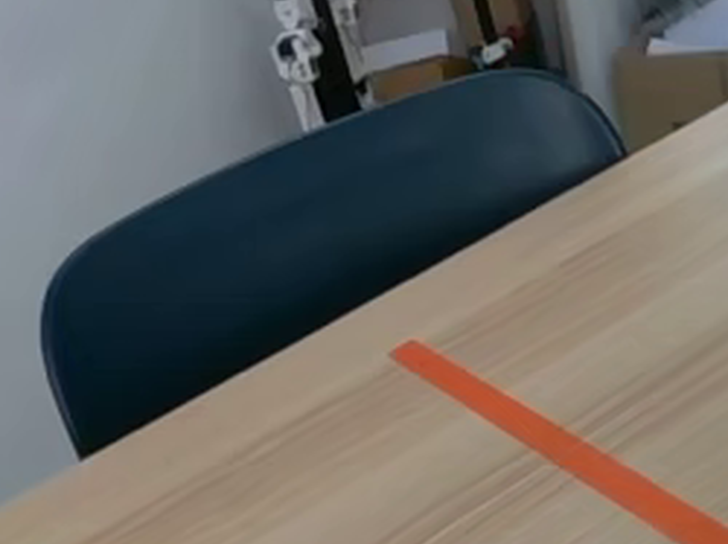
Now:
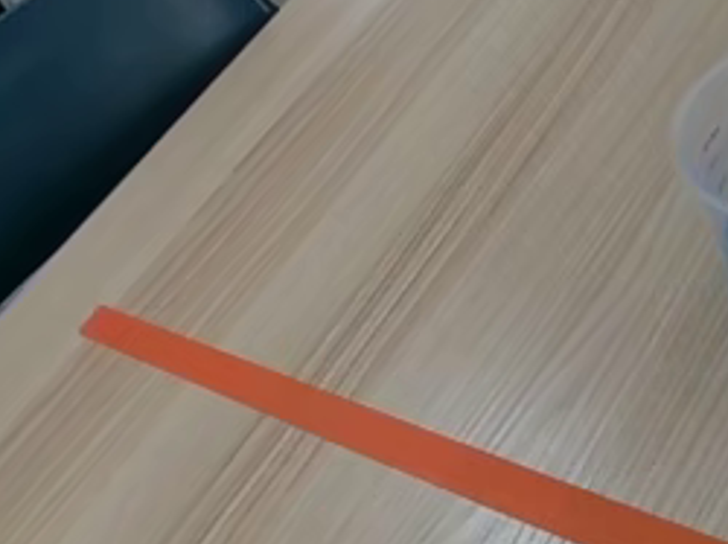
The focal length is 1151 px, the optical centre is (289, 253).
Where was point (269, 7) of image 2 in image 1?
[621, 152]
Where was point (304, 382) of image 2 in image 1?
[571, 433]
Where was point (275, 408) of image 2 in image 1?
[540, 446]
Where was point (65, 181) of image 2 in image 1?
[406, 245]
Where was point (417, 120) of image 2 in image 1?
out of view
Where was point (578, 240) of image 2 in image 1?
out of view
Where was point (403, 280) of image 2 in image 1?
[680, 379]
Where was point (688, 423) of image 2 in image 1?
out of view
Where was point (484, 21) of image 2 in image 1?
out of view
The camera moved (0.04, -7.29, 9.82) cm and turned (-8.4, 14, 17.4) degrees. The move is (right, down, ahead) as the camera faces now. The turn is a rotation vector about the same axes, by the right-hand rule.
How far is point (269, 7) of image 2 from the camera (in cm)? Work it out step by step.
Match in image 1: (621, 152)
Lens distortion: small
With the camera's turn undone = (621, 152) rotated by (8.4, -14, -17.4) degrees = (270, -66)
Disparity in y = -66 - 7 = -73 px
Pixels from centre = -66 - 253 = -319 px
Depth = (focal length * move down - pixels from centre * move ahead) / disparity = (1151 * (-7.29) - (-319) * 9.82) / (-73) = (-8390.79 - (-3132.58)) / (-73) = -5258.21 / (-73) = 72.0 cm
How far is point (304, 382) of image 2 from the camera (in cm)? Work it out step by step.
Match in image 1: (571, 433)
Lens distortion: small
With the camera's turn undone = (571, 433) rotated by (8.4, -14, -17.4) degrees = (301, 214)
Disparity in y = 214 - 382 = -168 px
Pixels from centre = 214 - 253 = -39 px
Depth = (focal length * move down - pixels from centre * move ahead) / disparity = (1151 * (-7.29) - (-39) * 9.82) / (-168) = (-8390.79 - (-382.98)) / (-168) = -8007.81 / (-168) = 47.7 cm
